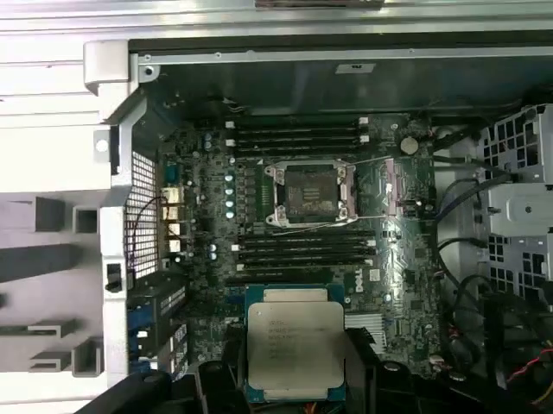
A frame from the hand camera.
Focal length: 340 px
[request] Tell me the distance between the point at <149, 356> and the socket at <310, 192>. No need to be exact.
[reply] Roughly 23 cm
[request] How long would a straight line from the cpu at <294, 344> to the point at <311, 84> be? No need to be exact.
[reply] Roughly 24 cm
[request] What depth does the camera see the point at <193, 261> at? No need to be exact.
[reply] Roughly 39 cm
